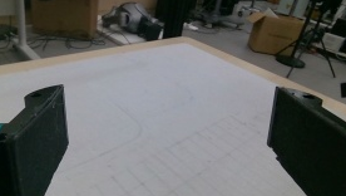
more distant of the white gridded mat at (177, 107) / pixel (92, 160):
white gridded mat at (177, 107)
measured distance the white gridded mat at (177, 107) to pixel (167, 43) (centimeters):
35.7
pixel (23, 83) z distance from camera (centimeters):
38.4
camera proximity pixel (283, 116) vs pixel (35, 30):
pixel (283, 116)
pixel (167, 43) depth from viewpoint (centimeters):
73.1
